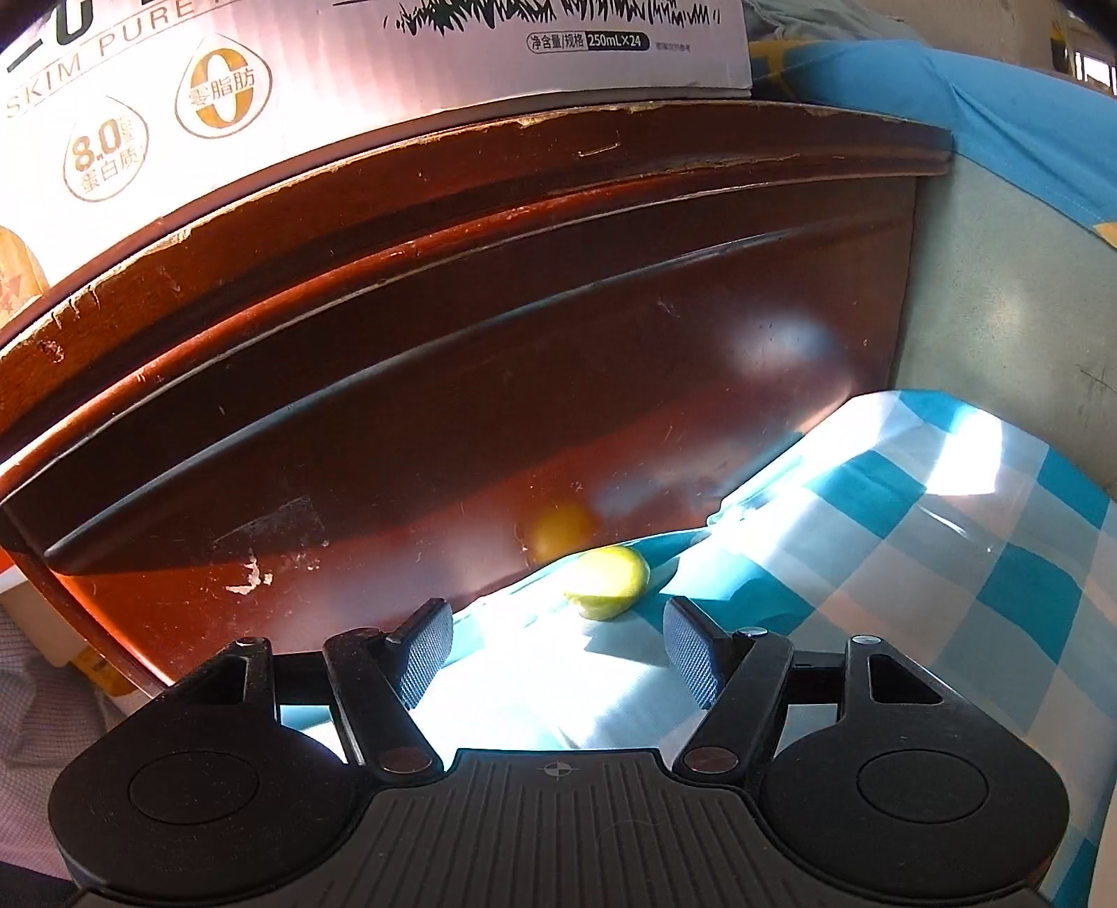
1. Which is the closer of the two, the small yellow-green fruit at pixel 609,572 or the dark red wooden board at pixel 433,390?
the dark red wooden board
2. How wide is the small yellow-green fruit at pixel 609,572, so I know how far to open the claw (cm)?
3.3 cm
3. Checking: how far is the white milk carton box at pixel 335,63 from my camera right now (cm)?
10.9 cm
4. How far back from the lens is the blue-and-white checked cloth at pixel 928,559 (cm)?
19.7 cm
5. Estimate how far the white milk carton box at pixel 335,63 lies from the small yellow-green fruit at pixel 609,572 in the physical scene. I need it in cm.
20.8 cm
